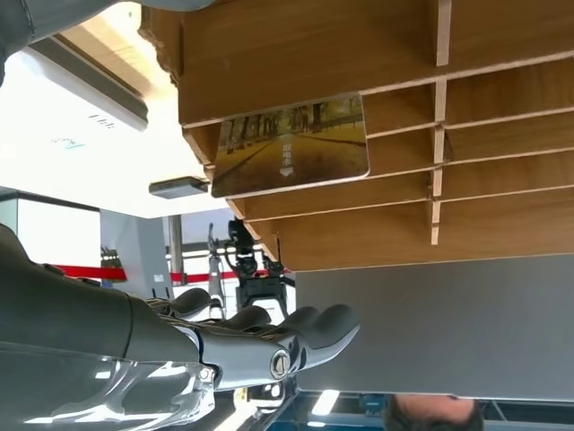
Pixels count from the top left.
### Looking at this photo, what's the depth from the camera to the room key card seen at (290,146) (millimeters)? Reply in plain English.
Around 137 millimetres.

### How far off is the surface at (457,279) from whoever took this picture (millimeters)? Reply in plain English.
Looks like 346 millimetres.

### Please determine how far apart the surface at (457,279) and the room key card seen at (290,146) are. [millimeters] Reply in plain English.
Estimated: 267 millimetres.

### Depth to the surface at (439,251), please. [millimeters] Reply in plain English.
Somewhere near 241 millimetres.

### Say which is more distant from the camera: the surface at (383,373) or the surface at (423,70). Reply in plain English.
The surface at (383,373), by depth.

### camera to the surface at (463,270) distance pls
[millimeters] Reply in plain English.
It's about 347 millimetres away.

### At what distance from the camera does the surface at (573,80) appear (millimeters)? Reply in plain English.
Maybe 148 millimetres.

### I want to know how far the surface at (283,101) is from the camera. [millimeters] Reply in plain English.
Somewhere near 145 millimetres.

